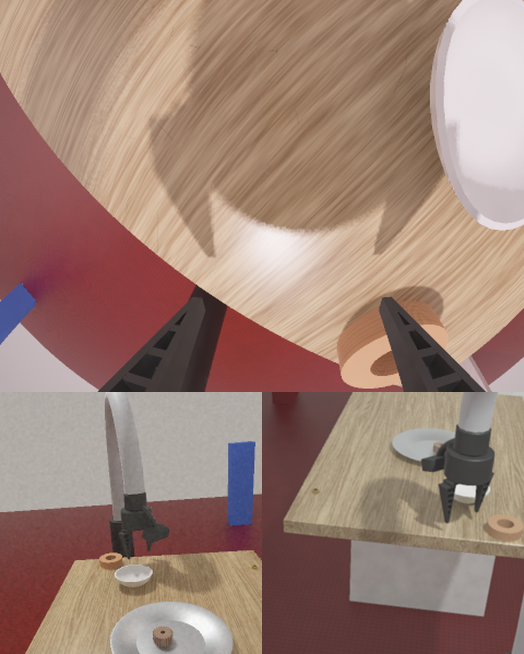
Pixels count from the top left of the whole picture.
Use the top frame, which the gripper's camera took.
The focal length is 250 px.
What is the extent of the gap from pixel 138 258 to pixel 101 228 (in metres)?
0.28

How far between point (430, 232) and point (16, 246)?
2795mm

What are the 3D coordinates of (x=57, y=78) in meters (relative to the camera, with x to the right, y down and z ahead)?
(-0.107, -0.059, 0.087)

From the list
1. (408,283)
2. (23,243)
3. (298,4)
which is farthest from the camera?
(23,243)

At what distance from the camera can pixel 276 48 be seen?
77mm

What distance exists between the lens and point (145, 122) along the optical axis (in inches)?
3.59

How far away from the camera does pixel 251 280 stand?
0.11m

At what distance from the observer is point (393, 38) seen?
0.07 metres

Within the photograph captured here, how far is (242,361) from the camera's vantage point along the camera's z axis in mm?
1500

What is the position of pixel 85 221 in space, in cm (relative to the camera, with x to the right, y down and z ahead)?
(-107.5, 15.5, 123.6)

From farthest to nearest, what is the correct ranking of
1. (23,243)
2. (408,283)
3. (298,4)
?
(23,243) → (408,283) → (298,4)

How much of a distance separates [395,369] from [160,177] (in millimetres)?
167

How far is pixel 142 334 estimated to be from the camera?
152.8 centimetres

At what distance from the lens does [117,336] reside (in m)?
1.61

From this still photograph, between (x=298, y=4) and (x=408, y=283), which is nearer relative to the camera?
(x=298, y=4)

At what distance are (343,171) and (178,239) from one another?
77 millimetres

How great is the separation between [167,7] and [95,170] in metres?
0.08

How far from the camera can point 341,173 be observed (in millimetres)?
90

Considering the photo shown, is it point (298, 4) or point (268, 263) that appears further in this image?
point (268, 263)

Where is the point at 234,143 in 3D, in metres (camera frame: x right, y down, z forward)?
(-0.010, -0.020, 0.091)

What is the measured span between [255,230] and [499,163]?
0.12 meters

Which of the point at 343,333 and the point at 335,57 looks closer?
the point at 335,57

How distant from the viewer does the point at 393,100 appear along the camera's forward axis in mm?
78
